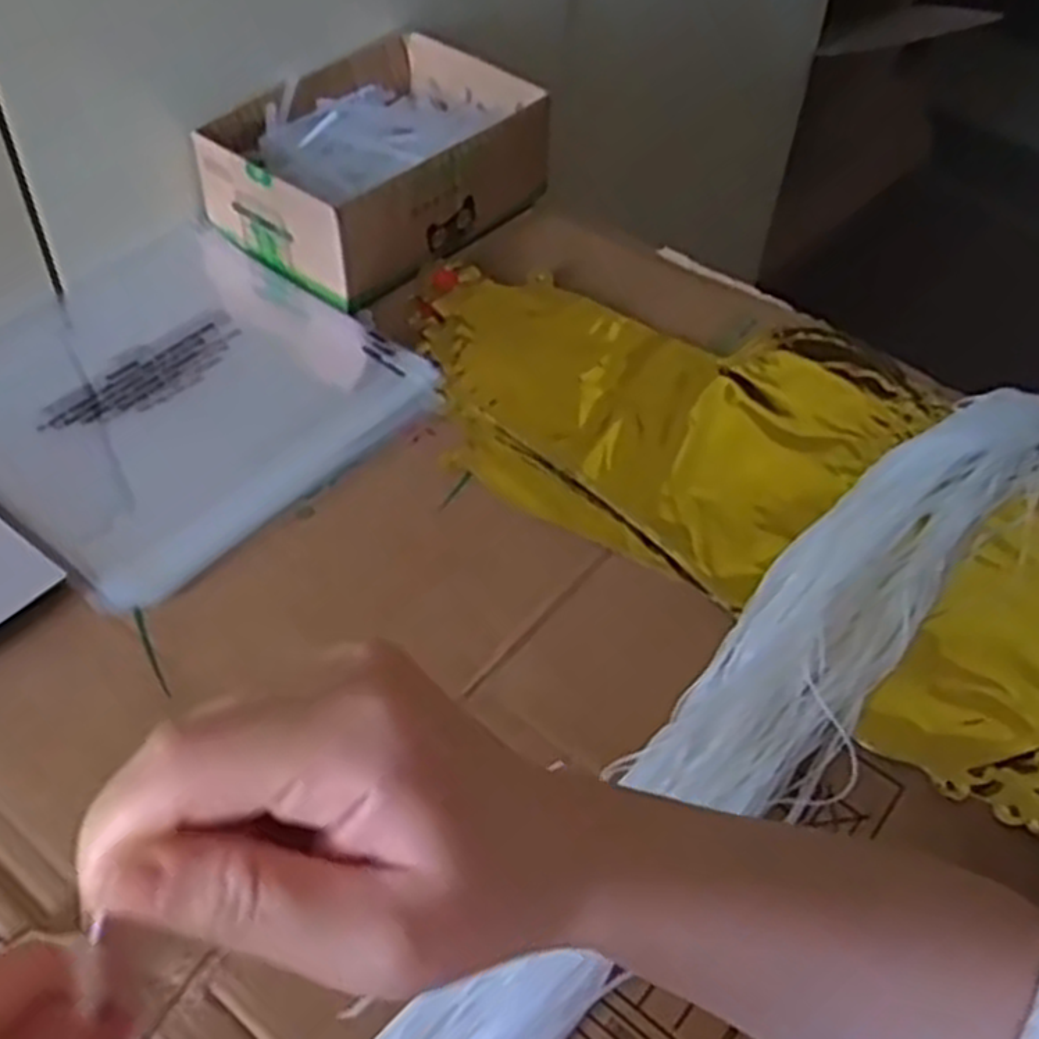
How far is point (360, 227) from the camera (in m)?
0.641
